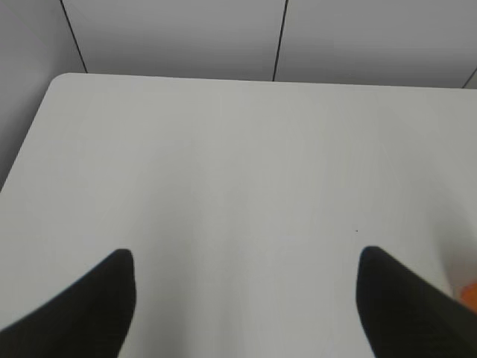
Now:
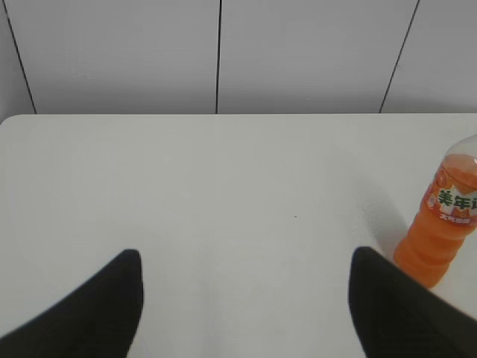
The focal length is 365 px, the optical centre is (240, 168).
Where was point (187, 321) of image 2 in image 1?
out of view
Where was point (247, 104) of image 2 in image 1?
[311, 66]
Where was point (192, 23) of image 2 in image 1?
out of view
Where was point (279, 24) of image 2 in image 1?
out of view
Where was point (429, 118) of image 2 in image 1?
out of view
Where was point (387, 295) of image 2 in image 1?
on the gripper
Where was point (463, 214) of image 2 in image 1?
out of view
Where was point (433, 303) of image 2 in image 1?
on the gripper
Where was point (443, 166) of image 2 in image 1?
out of view
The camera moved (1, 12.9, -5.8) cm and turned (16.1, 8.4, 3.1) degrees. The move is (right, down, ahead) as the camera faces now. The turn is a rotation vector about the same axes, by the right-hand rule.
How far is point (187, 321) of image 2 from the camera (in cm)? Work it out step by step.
Same point in image 1: out of view, so can't triangulate
Depth by eye ≈ 34.7 cm
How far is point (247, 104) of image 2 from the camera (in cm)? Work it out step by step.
Same point in image 1: (311, 66)
Lens distortion: small
With the camera's turn undone = (311, 66) rotated by (-16.1, -8.4, -3.1) degrees = (252, 170)
Shift in y = 170 − 104 = 66 px
Pixels from centre = 170 − 168 = 2 px
Depth = (focal length × move down − pixels from centre × move ahead) ÷ shift = (365 × 12.9 − 2 × (-5.8)) ÷ 66 = (4708.5 − (-11.6)) ÷ 66 = 4720.1 ÷ 66 = 71.5 cm
